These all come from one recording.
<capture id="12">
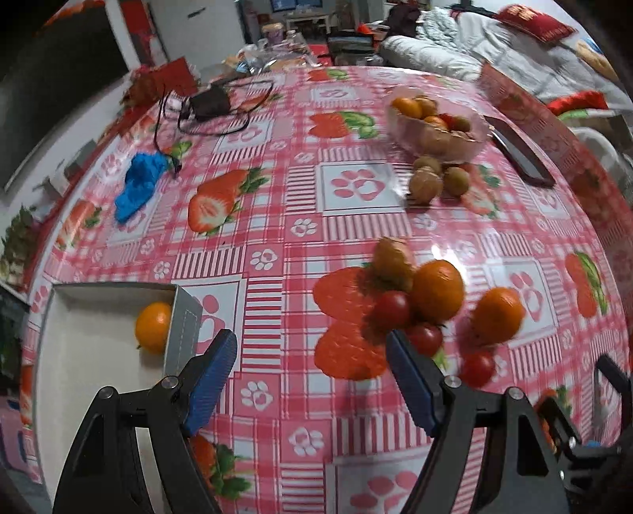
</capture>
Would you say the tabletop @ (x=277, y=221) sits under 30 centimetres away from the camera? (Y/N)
Y.
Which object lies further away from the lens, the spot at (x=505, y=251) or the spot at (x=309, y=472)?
The spot at (x=505, y=251).
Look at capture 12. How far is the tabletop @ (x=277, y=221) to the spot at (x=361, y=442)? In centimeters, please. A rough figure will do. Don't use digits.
Seventeen centimetres.
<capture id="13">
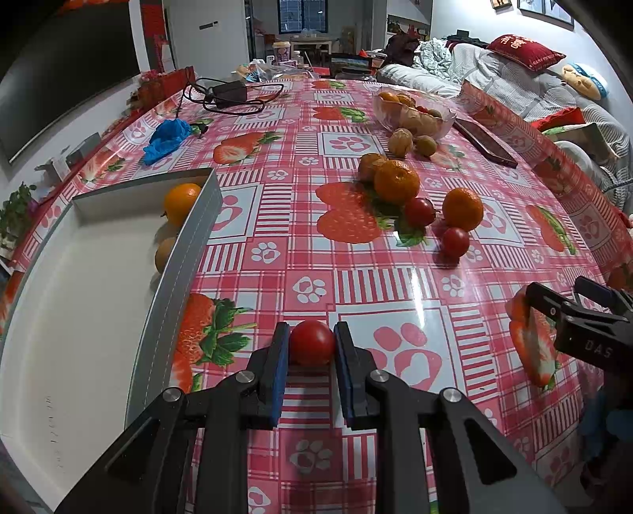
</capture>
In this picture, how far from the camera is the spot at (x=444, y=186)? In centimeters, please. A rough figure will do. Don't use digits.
Twenty-one centimetres.
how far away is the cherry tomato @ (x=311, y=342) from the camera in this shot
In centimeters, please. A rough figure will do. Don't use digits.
Ten centimetres.
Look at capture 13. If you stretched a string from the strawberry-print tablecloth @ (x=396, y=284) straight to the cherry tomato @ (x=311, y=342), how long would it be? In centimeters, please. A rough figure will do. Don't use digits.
Seven centimetres.
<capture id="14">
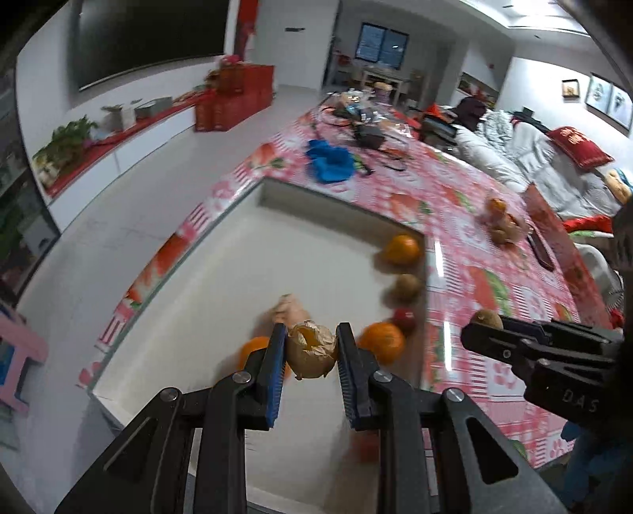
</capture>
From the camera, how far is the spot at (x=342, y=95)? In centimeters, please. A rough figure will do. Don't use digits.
Ninety-one centimetres.
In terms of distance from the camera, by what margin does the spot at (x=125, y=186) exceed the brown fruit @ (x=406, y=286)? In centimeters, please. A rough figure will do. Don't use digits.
Eighty-nine centimetres.
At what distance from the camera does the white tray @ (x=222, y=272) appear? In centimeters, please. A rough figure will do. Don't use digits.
Twenty-two centimetres.
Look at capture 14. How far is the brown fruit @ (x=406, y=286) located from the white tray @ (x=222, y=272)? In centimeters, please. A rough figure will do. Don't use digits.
Seventeen centimetres.
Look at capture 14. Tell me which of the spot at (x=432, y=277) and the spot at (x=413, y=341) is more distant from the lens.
The spot at (x=432, y=277).
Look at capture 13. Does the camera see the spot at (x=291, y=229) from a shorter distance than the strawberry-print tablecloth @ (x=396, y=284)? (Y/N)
N.
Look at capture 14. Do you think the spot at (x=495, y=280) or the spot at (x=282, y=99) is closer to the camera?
The spot at (x=495, y=280).
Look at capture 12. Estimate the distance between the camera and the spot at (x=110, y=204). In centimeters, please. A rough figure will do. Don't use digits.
Twenty-five centimetres.
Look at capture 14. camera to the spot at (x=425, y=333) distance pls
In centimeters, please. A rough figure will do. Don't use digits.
Seventeen centimetres.
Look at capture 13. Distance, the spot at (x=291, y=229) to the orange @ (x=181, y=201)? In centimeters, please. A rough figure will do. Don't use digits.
Eight centimetres.
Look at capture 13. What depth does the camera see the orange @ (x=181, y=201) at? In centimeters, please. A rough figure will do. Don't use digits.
Fifteen centimetres.
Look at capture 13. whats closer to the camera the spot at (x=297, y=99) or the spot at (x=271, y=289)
The spot at (x=271, y=289).
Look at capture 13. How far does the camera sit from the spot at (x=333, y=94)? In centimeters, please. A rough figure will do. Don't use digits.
Forty centimetres.
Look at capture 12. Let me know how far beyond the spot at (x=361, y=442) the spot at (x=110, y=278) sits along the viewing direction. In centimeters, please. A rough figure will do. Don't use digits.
Eight centimetres.
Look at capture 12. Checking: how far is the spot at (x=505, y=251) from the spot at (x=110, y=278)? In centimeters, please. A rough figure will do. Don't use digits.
Thirty-seven centimetres.
